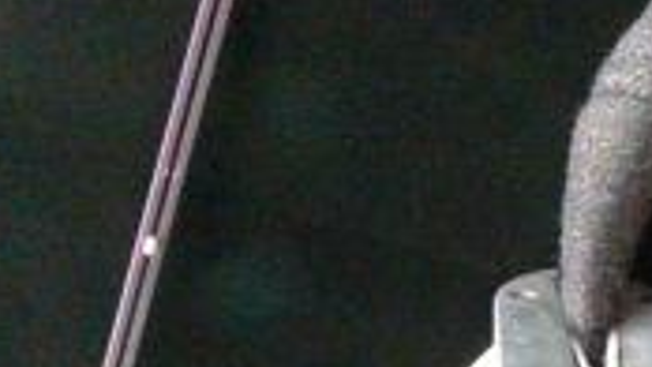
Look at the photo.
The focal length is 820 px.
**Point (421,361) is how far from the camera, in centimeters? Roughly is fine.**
130 centimeters

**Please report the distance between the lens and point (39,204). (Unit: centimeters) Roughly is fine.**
120 centimeters

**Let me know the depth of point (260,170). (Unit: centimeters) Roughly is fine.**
123 centimeters

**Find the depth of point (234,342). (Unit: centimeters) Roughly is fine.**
126 centimeters

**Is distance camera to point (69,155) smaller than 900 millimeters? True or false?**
false

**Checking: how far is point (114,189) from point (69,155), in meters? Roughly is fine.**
0.07 meters

